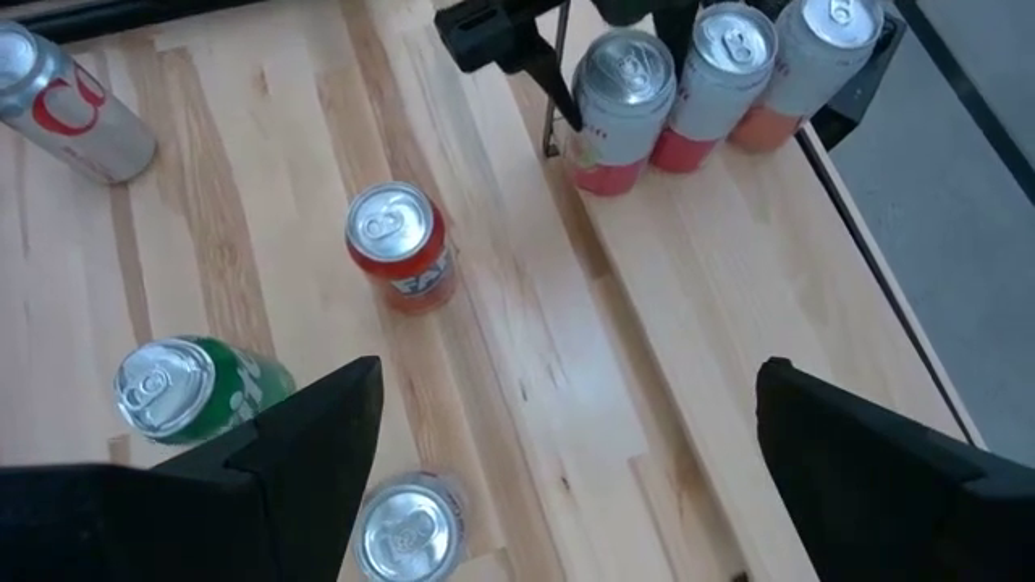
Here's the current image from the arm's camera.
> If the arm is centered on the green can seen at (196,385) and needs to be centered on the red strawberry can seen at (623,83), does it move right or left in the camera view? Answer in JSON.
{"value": "right"}
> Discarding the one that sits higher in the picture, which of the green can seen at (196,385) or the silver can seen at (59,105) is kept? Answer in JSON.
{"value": "the green can"}
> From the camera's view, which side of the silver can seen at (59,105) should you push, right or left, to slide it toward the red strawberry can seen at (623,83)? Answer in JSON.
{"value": "left"}
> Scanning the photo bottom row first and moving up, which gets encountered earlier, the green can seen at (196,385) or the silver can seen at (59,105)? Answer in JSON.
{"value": "the green can"}
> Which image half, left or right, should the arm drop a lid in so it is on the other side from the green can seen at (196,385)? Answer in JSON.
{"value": "right"}
